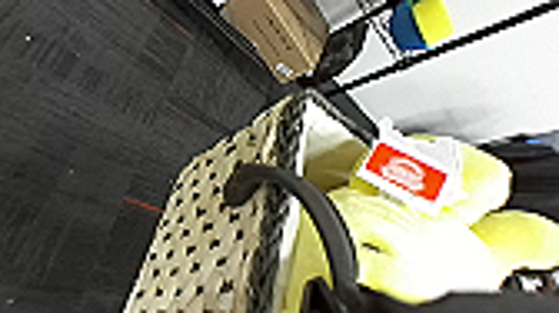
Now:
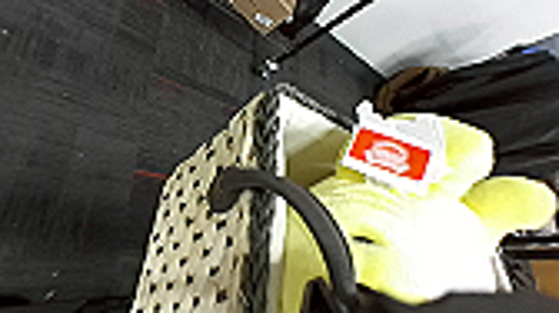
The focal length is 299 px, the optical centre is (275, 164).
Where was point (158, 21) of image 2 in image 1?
[182, 54]
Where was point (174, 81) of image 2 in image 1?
[186, 110]
